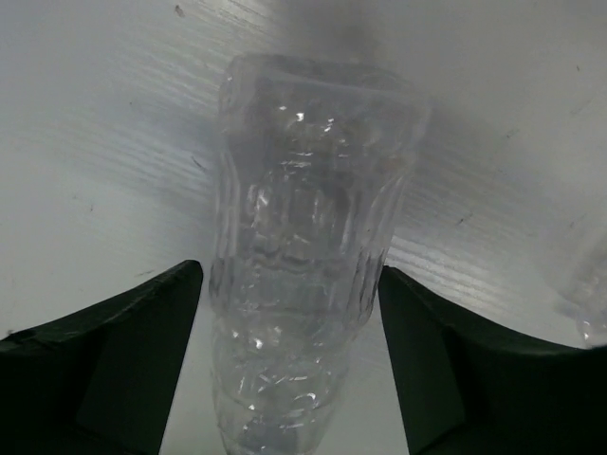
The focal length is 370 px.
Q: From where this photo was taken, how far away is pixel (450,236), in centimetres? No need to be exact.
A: 17
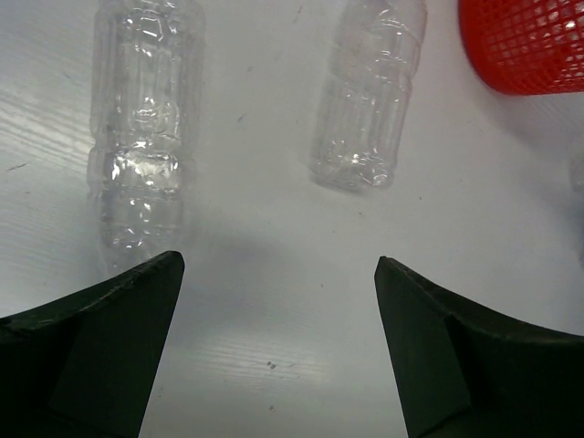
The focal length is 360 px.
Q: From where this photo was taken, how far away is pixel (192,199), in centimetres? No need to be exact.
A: 27
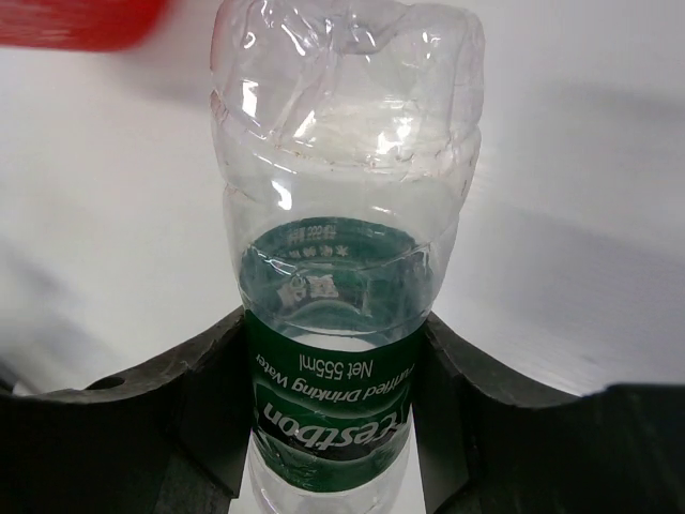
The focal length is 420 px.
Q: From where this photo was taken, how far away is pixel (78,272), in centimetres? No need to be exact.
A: 44
